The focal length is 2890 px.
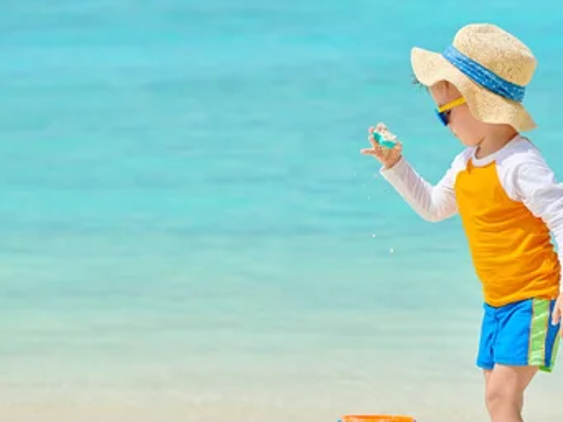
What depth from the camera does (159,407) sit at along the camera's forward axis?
10.0 meters

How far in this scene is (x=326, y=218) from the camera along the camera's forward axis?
1561 centimetres

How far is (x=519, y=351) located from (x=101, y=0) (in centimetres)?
2767

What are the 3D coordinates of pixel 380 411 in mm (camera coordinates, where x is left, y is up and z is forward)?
(-339, -687, 9884)

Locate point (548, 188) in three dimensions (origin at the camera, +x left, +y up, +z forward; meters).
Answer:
(-0.62, 0.05, 6.68)

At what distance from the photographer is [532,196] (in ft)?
22.1

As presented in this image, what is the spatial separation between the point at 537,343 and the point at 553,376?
12.7 ft

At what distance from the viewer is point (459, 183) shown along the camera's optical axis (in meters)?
7.05

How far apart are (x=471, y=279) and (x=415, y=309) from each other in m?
1.05

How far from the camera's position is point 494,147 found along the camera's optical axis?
6972 mm

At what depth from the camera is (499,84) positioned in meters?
6.92

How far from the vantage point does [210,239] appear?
1484 cm

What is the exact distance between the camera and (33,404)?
1017 cm

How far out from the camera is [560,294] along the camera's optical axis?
21.8ft

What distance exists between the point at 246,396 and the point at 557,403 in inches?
43.0

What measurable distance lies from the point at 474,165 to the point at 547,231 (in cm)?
24

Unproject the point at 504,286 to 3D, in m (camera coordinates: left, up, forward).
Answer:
(-0.53, -0.18, 6.88)
